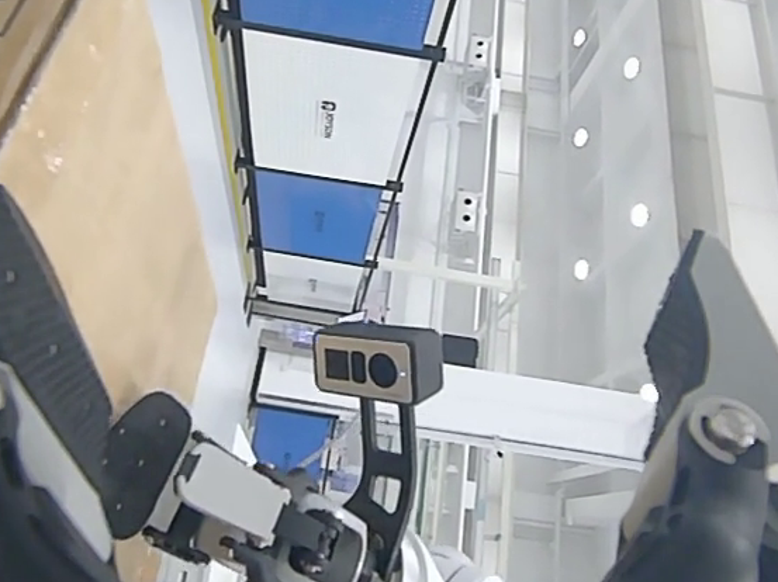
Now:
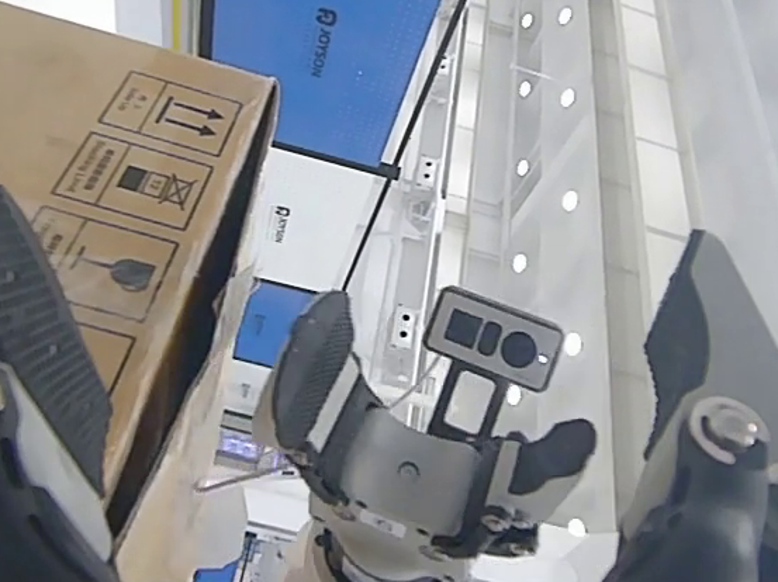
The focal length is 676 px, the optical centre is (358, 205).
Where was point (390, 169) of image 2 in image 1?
[434, 51]
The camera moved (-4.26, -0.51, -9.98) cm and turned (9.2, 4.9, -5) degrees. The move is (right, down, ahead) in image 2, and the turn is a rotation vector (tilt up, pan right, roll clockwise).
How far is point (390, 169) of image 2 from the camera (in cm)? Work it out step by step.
In image 1: (434, 51)
Lens distortion: small
Without the rotation = (434, 51) rotated by (-9.2, -4.9, 5) degrees = (383, 167)
Disparity in x = 383 - 390 = -7 px, too small to triangulate
Estimated depth ≈ 348.7 cm
